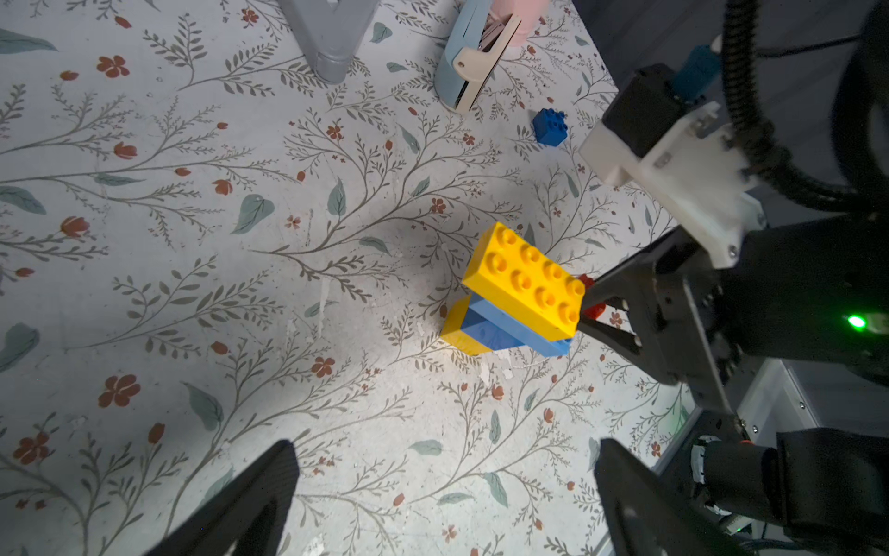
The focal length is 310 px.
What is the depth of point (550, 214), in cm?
35.7
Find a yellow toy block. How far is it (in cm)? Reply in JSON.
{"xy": [520, 294], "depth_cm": 15.8}
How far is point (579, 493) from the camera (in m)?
0.277
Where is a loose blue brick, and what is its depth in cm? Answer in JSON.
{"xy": [552, 126], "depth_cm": 36.6}
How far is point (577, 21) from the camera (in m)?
0.507
